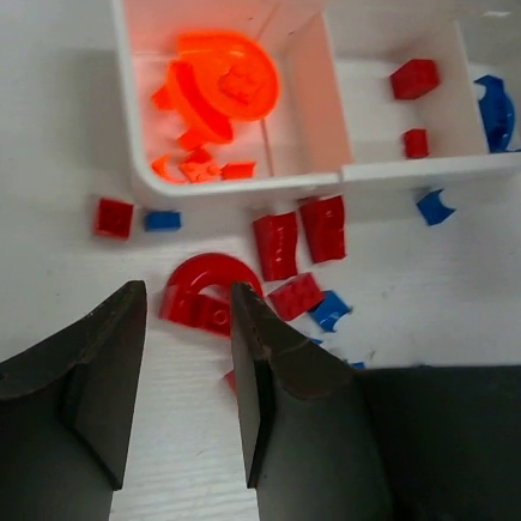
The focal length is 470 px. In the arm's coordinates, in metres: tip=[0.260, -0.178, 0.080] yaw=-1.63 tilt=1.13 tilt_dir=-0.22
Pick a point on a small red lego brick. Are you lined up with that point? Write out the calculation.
Small red lego brick: at (416, 78)
Going straight down, the gripper lands at: (151, 308)
Gap right in the picture ≈ 0.147 m
Gap up in the picture ≈ 0.131 m
Picture right, in the arm's axes = (cos(yaw), sin(yaw)) = (cos(-1.63), sin(-1.63)) = (-0.059, -0.998)
Picture up, in the arm's axes = (-sin(yaw), cos(yaw)) = (0.998, -0.059)
Move = gap right · picture right + gap up · picture up = 0.147 · (-0.059, -0.998) + 0.131 · (0.998, -0.059) = (0.122, -0.154) m
Target = tip + move = (0.260, -0.178) + (0.122, -0.154) = (0.382, -0.332) m
Length of the move = √(0.122² + (-0.154)²) = 0.196 m
Lined up (within 0.02 m)? 0.196 ≥ 0.02, so no
